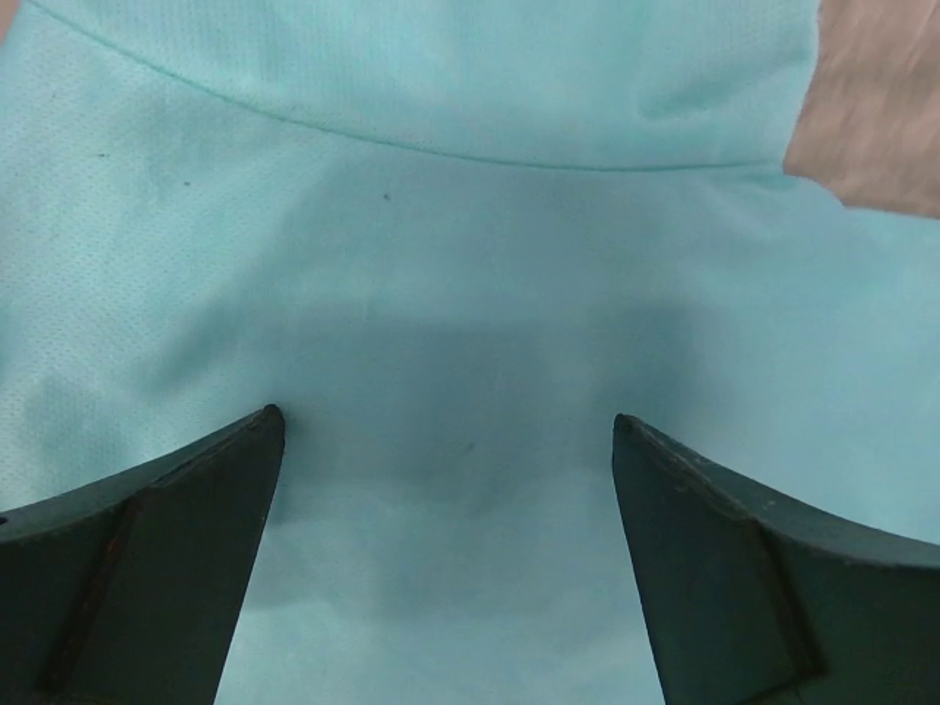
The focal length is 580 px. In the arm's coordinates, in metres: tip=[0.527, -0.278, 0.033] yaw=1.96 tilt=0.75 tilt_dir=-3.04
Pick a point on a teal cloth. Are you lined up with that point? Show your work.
Teal cloth: at (458, 231)
Going straight down, the gripper lands at: (437, 414)
Error right in the image ≈ 0.005 m
Error up in the image ≈ 0.050 m
Image right, in the arm's axes = (cos(yaw), sin(yaw)) = (cos(1.96), sin(1.96)) = (-0.379, 0.925)
Image up, in the arm's axes = (-sin(yaw), cos(yaw)) = (-0.925, -0.379)
Move = error right × image right + error up × image up = 0.005 × (-0.379, 0.925) + 0.050 × (-0.925, -0.379) = (-0.048, -0.014) m
Goal = tip + move = (0.527, -0.278) + (-0.048, -0.014) = (0.479, -0.292) m
Length of the move = √((-0.048)² + (-0.014)²) = 0.050 m
Lined up (within 0.02 m)? 0.050 ≥ 0.02, so no
